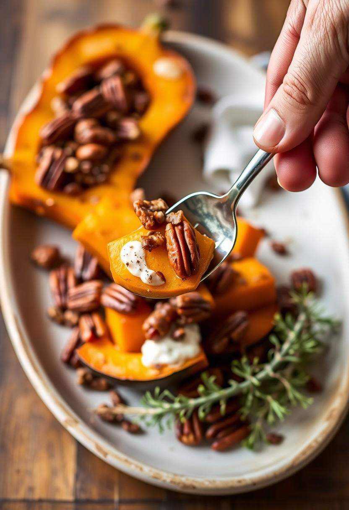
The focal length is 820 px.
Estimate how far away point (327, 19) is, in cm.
37.4
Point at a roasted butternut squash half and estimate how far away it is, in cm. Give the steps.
Position in the image: (108, 124)
Endpoints: (31, 208), (158, 37)
Apparent size = √((158 − 31)² + (208 − 37)²) = 213 px
Real size ≈ 13.1 cm
Depth = focal length × real size / apparent size = 820 × 13.1 / 213 = 50.4 cm
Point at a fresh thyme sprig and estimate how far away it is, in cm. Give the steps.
Position in the image: (254, 376)
Endpoints: (149, 425), (335, 326)
Apparent size = √((335 − 149)² + (425 − 326)²) = 211 px
Real size ≈ 11.6 cm
Depth = focal length × real size / apparent size = 820 × 11.6 / 211 = 45.1 cm
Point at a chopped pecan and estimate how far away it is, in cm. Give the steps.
Position in the image: (182, 249)
Endpoints: (177, 224), (188, 276)
Apparent size = √((188 − 177)² + (276 − 224)²) = 53 px
Real size ≈ 2.5 cm
Depth = focal length × real size / apparent size = 820 × 2.5 / 53 = 38.7 cm
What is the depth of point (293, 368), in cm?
45.9
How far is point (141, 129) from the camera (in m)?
0.51
